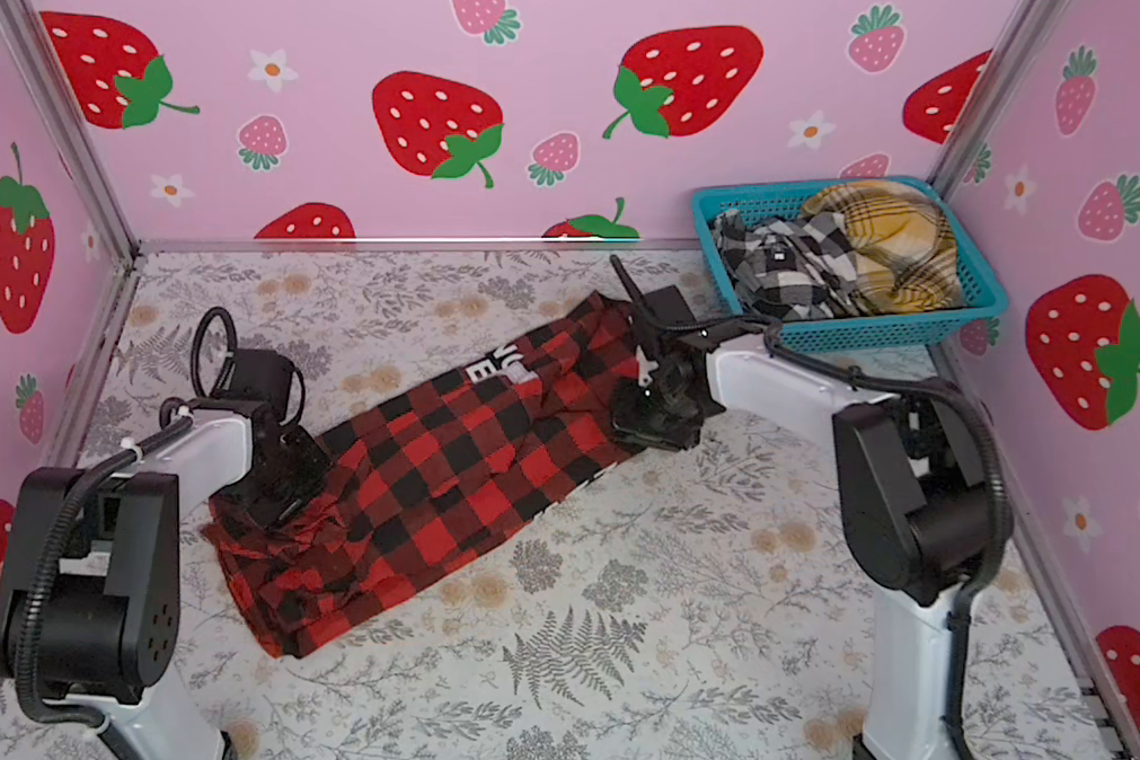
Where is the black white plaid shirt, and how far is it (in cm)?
(803, 268), 107.9 cm
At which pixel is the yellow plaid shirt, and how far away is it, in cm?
(903, 248), 109.0 cm
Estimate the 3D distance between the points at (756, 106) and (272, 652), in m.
0.891
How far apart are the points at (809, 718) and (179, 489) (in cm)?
66.5
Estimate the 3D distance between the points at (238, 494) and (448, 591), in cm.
25.2
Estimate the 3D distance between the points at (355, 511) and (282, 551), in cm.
9.0
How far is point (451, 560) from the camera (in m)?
0.910
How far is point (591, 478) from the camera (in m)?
0.978
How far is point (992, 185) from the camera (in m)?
1.091
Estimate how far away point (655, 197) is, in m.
1.209
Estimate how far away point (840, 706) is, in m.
0.828
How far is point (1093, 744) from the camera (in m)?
0.805
